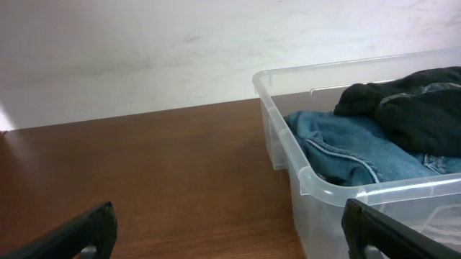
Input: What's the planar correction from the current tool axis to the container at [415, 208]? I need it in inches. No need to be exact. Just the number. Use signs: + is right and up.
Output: 5, -2
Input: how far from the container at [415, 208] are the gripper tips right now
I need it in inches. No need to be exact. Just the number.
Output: 6
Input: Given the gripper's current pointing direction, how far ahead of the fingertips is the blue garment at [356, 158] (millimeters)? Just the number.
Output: 90
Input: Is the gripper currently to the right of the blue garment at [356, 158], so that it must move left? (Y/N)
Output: N
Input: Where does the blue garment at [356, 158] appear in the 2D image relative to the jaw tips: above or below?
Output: above
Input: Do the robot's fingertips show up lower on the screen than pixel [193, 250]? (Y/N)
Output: N
